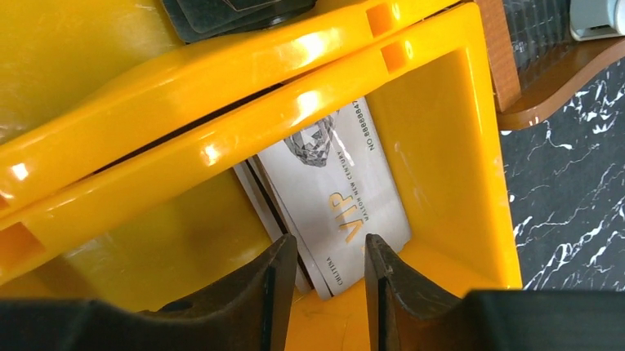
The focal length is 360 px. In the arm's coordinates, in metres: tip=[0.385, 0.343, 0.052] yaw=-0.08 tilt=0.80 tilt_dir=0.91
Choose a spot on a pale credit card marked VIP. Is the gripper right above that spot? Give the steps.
Pale credit card marked VIP: at (347, 200)
Where the gripper would land: (313, 232)
Error right in the picture ≈ 0.017 m
Error up in the picture ≈ 0.012 m
Picture right, in the arm's axes = (cos(yaw), sin(yaw)) = (cos(-0.08), sin(-0.08)) = (0.997, -0.080)
Picture up, in the arm's axes = (-sin(yaw), cos(yaw)) = (0.080, 0.997)
Move = error right * picture right + error up * picture up = 0.017 * (0.997, -0.080) + 0.012 * (0.080, 0.997) = (0.018, 0.011) m
Goal = tip + move = (0.385, 0.343) + (0.018, 0.011) = (0.403, 0.354) m
Distance to move = sqrt(0.018^2 + 0.011^2) = 0.021 m
Lined up (within 0.02 m)? 0.021 >= 0.02, so no
